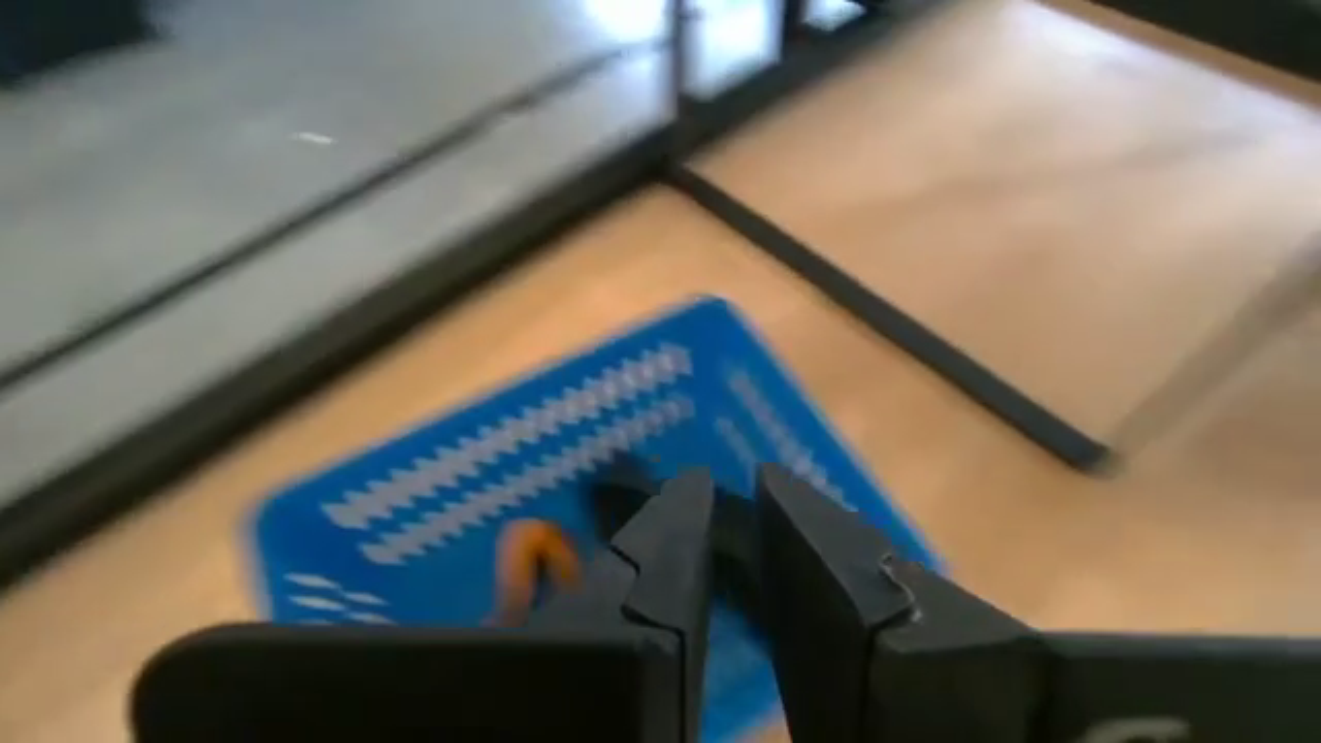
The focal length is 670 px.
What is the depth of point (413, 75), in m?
1.92
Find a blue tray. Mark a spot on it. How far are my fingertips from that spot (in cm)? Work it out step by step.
Where the fingertips would meet: pixel (728, 494), depth ≈ 11.0 cm
Blue tray: pixel (682, 395), depth ≈ 23.9 cm
Ahead = object depth − fingertip depth = 23.9 − 11.0 = 12.9 cm
Right of the fingertips ≈ -0.5 cm
Down from the fingertips ≈ -1.3 cm
Distance = √(ahead² + right² + down²) = √(12.9² + (-0.5)² + (-1.3)²) = 13.0 cm
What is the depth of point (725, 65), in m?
0.36
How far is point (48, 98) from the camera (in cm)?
191.0
